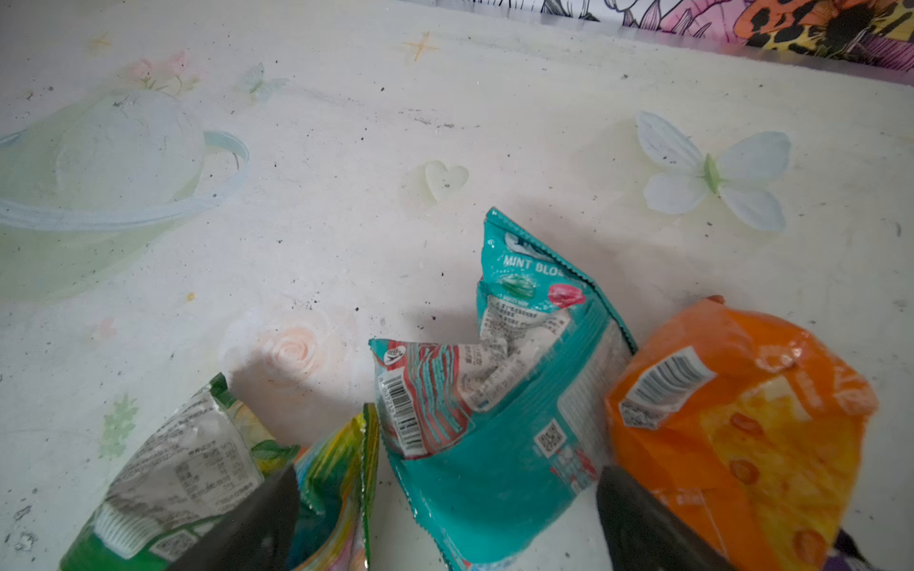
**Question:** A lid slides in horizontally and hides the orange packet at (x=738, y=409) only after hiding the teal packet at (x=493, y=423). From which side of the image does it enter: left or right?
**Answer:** left

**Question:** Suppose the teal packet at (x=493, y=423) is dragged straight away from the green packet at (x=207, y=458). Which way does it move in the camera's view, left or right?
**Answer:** right

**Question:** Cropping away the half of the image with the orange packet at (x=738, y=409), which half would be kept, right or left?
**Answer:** left

